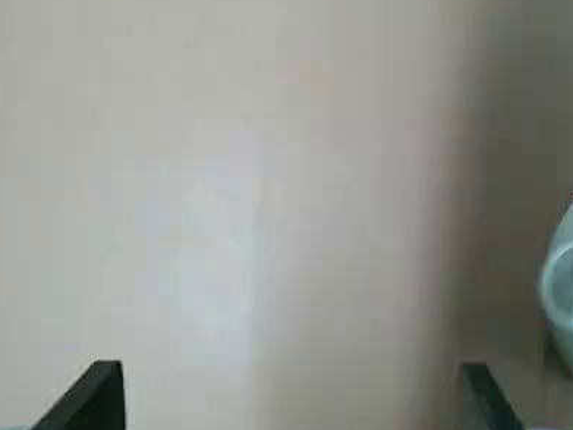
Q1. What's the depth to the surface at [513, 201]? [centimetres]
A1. Around 51.1 centimetres

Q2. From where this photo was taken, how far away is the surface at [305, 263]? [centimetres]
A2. Around 55.1 centimetres

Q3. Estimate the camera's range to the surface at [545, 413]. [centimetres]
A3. Around 53.4 centimetres

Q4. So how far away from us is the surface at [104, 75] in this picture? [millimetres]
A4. Around 555 millimetres

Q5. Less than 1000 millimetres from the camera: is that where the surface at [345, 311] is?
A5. Yes

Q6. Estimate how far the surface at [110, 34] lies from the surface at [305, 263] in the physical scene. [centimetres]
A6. Around 28.9 centimetres

